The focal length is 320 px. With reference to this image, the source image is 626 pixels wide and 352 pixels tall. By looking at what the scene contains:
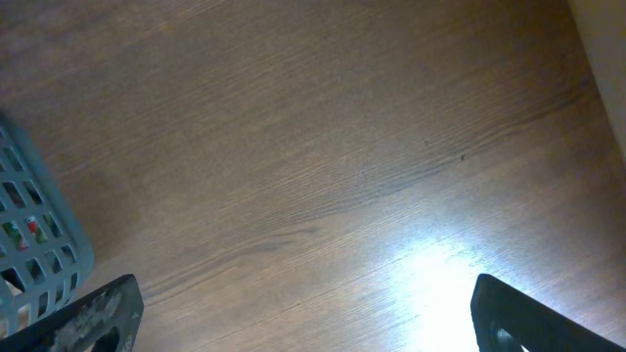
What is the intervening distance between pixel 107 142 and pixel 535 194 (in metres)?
0.503

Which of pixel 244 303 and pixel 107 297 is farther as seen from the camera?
pixel 244 303

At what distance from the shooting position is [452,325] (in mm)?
391

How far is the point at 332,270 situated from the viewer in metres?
0.376

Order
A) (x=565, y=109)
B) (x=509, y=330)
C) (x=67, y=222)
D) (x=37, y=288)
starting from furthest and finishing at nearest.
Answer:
1. (x=565, y=109)
2. (x=67, y=222)
3. (x=37, y=288)
4. (x=509, y=330)

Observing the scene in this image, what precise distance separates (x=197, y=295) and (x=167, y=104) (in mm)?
222

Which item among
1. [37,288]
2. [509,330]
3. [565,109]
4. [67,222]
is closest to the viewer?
[509,330]

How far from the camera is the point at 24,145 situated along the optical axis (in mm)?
331

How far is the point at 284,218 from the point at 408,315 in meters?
0.194

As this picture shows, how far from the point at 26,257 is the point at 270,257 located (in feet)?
0.721

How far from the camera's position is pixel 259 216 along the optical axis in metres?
0.366

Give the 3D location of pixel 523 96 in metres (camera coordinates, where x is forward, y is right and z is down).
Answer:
(0.370, 0.251, -0.093)

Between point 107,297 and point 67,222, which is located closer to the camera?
point 107,297

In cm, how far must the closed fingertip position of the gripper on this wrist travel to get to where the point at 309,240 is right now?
28.0

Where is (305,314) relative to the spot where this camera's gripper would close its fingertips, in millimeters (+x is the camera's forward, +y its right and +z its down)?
(284, -5, 132)

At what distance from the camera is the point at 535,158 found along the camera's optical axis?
377 millimetres

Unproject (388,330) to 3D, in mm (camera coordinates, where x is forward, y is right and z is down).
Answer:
(387, 96, 191)

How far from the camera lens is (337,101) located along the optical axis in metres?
0.359

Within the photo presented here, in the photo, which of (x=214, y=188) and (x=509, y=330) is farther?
(x=214, y=188)

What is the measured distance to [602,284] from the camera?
0.396 m

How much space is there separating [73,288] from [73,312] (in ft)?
1.047

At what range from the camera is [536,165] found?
1.240 ft

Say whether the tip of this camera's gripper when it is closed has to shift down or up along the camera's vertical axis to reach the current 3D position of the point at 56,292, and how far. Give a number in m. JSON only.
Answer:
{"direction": "down", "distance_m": 0.071}

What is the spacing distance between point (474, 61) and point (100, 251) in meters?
0.482

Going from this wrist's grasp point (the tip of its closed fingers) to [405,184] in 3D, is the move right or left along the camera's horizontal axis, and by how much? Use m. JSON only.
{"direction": "right", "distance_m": 0.112}

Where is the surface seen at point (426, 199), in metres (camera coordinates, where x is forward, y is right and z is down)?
(0.374, 0.138, 0.029)

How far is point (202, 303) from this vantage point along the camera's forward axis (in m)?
0.371
